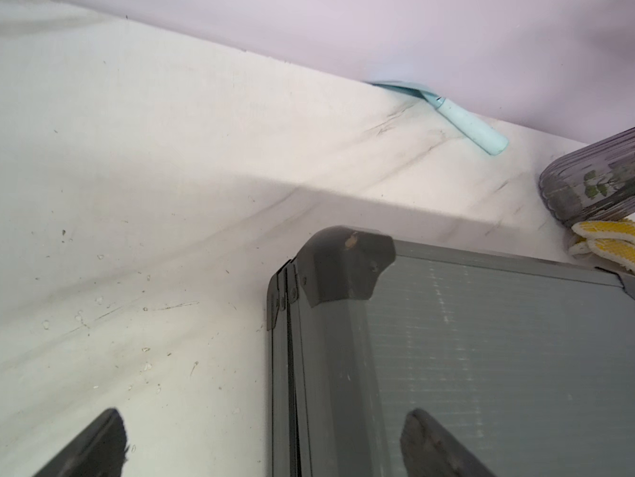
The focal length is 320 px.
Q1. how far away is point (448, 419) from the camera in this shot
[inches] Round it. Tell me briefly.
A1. Point (448, 419) appears at a camera distance of 7 in.

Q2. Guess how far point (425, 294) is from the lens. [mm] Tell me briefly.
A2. The z-distance from the camera to point (425, 294) is 207 mm.

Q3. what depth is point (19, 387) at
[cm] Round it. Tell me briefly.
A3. The distance from the camera to point (19, 387) is 17 cm.

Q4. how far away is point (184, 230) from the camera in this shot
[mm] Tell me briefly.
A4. From where the picture was taken, point (184, 230) is about 253 mm away.

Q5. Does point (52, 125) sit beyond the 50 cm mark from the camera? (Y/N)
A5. N

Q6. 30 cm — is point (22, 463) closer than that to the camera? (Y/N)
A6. Y

